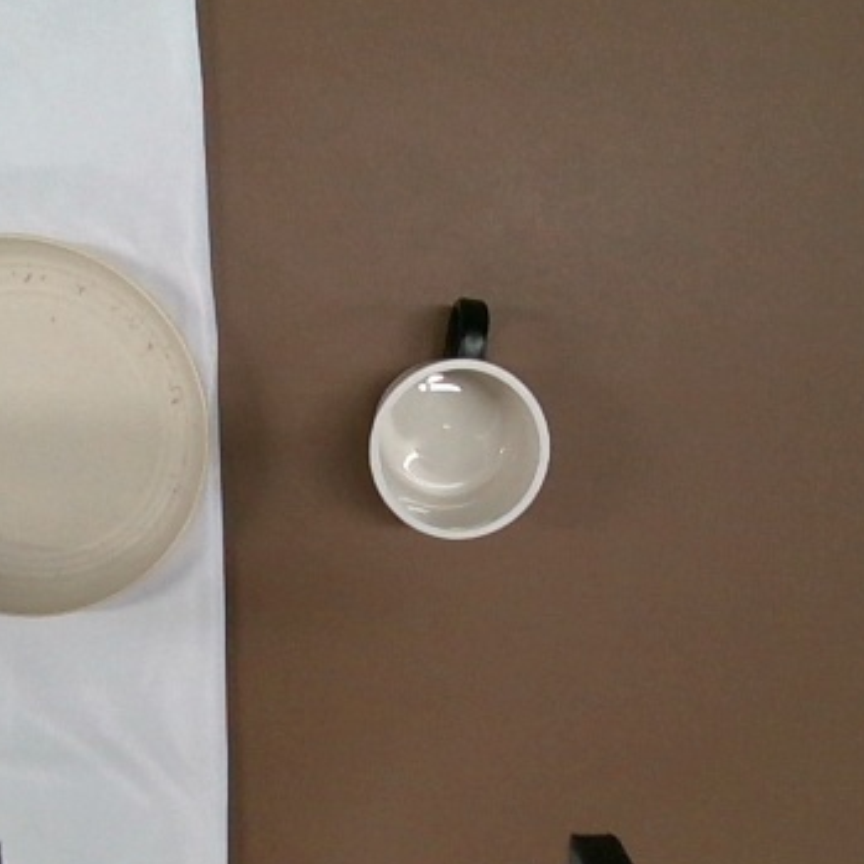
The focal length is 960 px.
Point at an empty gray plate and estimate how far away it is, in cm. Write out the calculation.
Position in the image: (18, 427)
Edges: (18, 236), (18, 615)
Size in the image = 615 - 236 = 379 px
Physical size ≈ 22.7 cm
Depth = focal length · physical size / size in the image = 960 · 22.7 / 379 = 57.5 cm
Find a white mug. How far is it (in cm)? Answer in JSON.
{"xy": [461, 451], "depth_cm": 59.1}
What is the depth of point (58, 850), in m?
0.645
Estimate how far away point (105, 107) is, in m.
0.545
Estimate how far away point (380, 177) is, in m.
0.561
